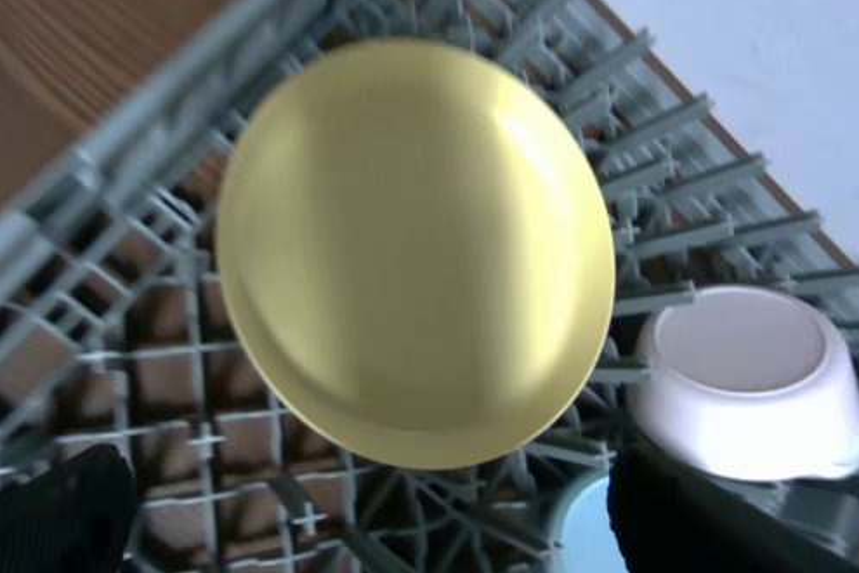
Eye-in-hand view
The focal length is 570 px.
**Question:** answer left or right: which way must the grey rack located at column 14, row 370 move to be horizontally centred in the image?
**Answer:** right

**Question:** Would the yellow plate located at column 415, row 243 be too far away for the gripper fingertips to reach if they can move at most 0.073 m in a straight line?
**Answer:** yes

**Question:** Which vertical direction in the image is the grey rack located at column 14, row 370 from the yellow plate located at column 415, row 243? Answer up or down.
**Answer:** down

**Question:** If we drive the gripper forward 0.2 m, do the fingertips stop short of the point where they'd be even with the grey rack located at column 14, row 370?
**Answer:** no

